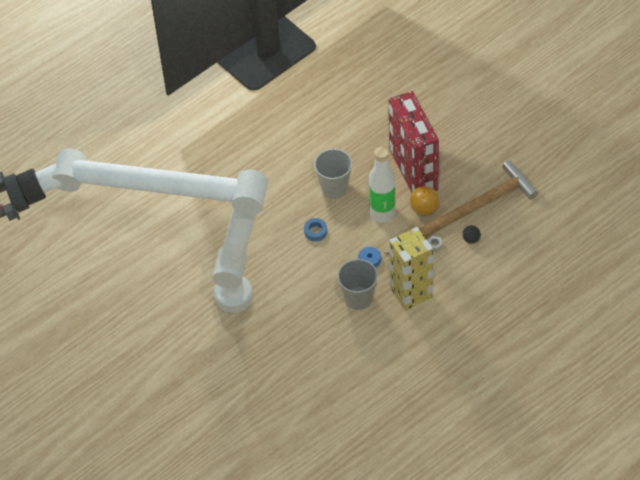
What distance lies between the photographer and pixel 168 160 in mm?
4842

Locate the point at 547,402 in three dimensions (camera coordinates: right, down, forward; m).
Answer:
(0.498, 0.356, 4.413)

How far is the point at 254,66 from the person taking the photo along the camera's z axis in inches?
196.35

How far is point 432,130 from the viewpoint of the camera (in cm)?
461.2

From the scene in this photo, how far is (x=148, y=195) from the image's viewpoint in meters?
4.784

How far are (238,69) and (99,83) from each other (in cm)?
34.6

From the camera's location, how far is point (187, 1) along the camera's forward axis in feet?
15.305

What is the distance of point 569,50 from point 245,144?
842mm

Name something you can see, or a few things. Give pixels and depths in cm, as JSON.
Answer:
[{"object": "monitor", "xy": [228, 39], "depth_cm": 487.7}, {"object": "box", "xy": [413, 142], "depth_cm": 459.4}]

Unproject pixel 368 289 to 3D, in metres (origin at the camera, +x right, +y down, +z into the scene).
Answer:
(0.108, 0.110, 4.492)

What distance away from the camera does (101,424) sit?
14.527 feet

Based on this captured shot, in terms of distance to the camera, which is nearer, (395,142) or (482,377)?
(482,377)

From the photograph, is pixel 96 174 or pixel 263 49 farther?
pixel 263 49

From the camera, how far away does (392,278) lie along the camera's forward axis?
4548 mm

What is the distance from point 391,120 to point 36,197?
0.858 m

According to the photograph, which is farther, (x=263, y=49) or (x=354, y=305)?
(x=263, y=49)

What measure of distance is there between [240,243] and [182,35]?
0.623 meters

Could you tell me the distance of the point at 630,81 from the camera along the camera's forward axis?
4923mm
